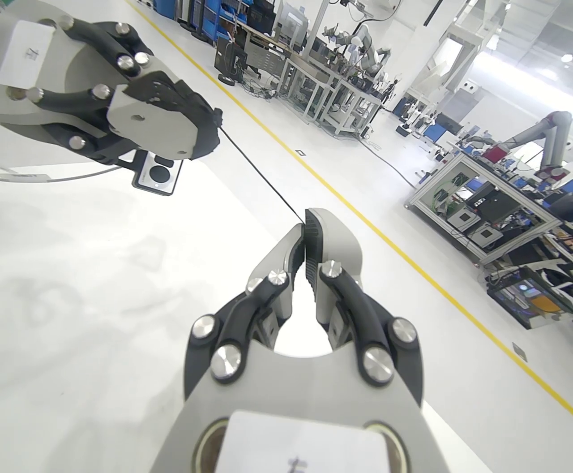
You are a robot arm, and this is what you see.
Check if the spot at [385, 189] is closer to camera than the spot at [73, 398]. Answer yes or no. No.
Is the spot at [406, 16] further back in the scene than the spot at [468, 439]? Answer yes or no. Yes.
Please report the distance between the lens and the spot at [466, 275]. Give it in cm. Approx. 236 cm.
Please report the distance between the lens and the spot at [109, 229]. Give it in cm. Approx. 35 cm.
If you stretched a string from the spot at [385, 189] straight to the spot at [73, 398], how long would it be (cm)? Approx. 333 cm.
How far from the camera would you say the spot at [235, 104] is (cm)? Approx. 277 cm.
